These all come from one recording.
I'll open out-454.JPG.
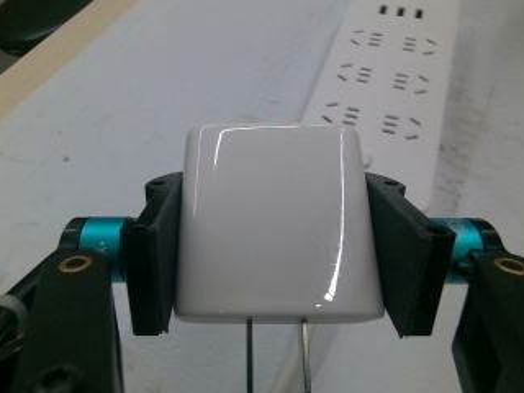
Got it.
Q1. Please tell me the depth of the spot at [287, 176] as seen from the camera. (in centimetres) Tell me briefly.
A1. It's 9.3 cm away.

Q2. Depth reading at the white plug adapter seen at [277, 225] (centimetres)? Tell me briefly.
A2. About 8.8 cm.

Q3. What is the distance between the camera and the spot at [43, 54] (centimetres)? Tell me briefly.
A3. Looks like 36.0 cm.

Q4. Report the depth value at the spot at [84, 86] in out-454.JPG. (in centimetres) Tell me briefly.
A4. 32.2 cm from the camera.

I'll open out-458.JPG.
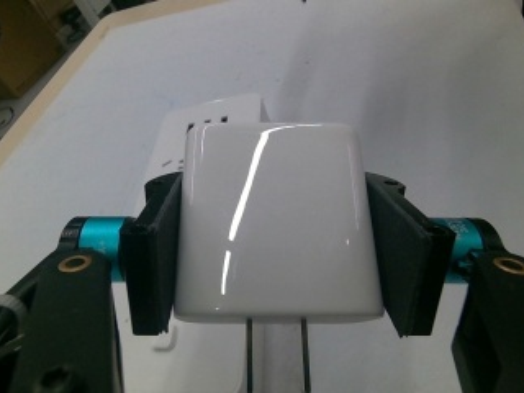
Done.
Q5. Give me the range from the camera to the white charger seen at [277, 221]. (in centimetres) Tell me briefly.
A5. The depth is 8.6 cm.

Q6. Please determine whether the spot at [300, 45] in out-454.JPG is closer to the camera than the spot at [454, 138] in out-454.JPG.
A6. No

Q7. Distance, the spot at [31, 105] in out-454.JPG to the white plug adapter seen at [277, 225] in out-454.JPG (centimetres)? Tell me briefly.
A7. Just about 32.2 cm.

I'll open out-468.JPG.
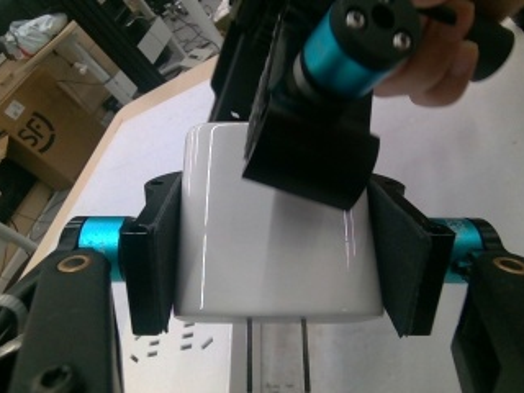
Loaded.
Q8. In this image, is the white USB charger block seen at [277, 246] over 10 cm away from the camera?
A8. No

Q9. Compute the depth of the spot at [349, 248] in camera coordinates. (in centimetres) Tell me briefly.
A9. I'd say 8.2 cm.

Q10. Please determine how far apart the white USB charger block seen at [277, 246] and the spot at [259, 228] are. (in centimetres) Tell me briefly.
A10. Roughly 0.6 cm.

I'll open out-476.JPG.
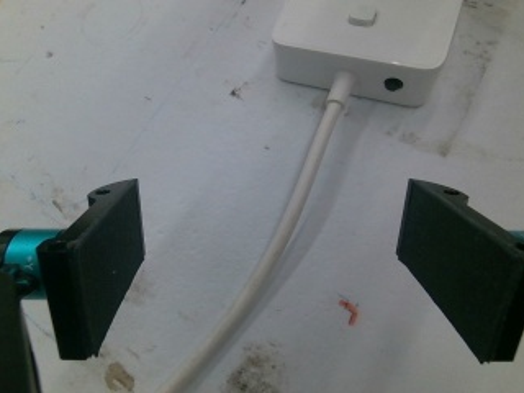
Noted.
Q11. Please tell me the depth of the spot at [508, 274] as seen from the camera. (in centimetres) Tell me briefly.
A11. It's about 7.2 cm away.

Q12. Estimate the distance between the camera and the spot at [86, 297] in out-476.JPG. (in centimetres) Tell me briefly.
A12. 7.1 cm, roughly.

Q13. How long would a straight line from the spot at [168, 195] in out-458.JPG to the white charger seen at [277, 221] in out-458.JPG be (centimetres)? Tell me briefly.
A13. Roughly 2.8 cm.

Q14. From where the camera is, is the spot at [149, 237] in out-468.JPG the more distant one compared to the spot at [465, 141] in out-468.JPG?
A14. No

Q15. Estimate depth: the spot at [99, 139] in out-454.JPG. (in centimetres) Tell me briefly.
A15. It's roughly 28.3 cm from the lens.

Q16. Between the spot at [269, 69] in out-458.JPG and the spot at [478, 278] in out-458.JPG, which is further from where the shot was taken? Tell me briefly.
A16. It would be the spot at [269, 69] in out-458.JPG.

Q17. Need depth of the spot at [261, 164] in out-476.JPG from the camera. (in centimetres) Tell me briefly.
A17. Roughly 19.4 cm from the viewpoint.

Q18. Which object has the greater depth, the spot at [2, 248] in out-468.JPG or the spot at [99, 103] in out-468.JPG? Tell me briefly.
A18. That's the spot at [99, 103] in out-468.JPG.

